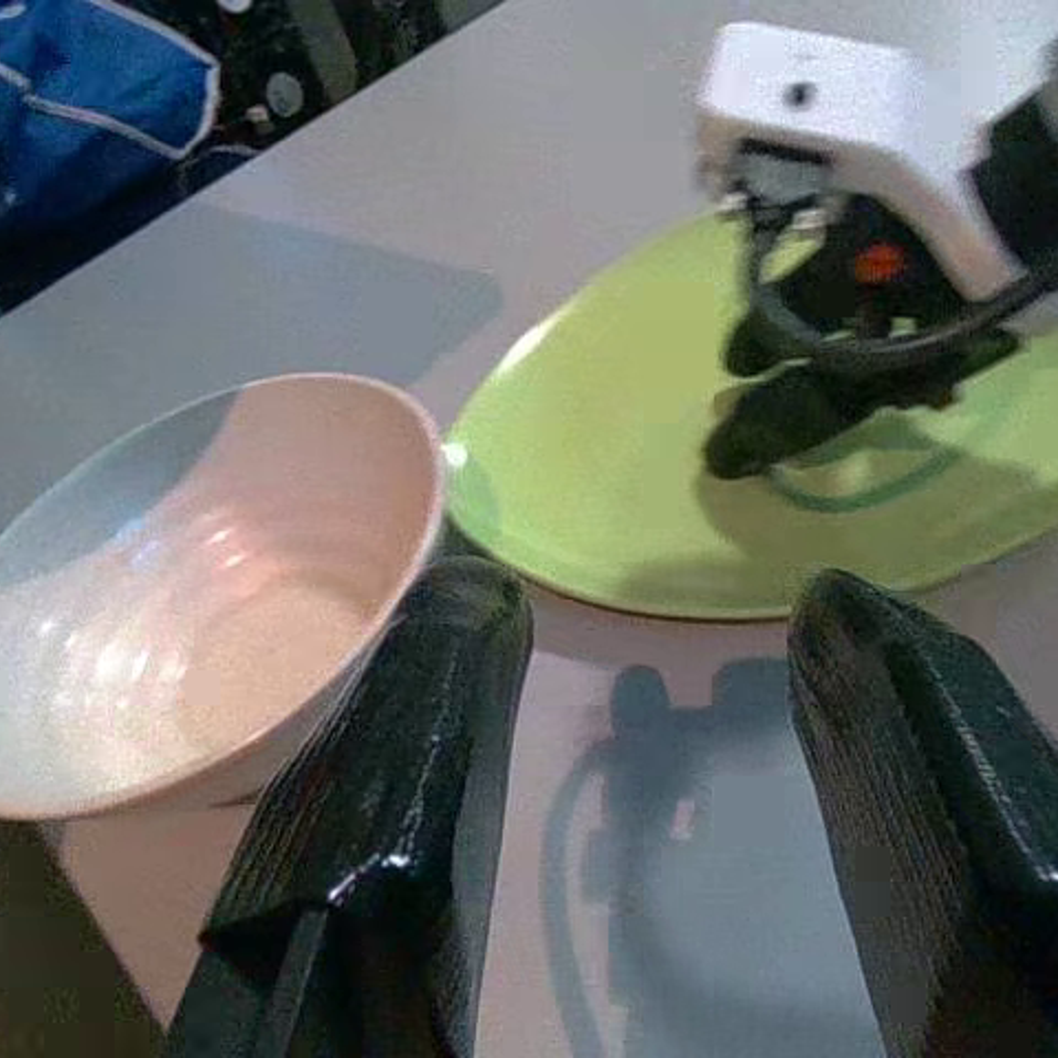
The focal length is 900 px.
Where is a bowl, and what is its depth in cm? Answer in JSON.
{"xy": [135, 651], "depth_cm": 29.5}
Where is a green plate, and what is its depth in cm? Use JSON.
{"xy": [580, 486], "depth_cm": 29.3}
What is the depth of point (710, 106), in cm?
19.4
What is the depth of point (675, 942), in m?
0.201
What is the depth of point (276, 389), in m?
0.296
